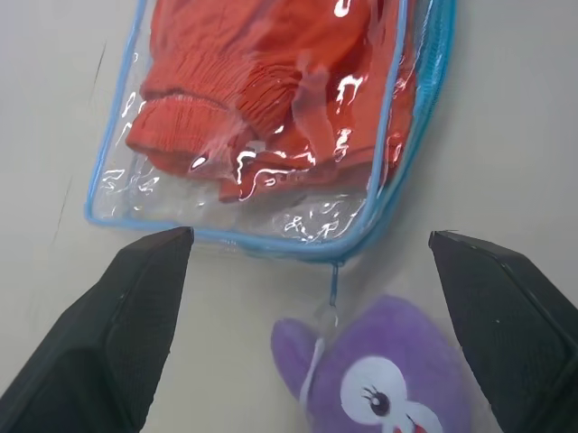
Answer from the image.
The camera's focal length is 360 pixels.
- the small purple plush bunny near (387, 379) depth estimate (centimetres): 14
- point-to-point distance the point at (248, 96)–the point at (152, 339) (centimetres): 15
- depth to the point at (164, 309) (centimetres): 8
- proximity winner the point at (498, 305) vs the point at (200, 68): point at (498, 305)
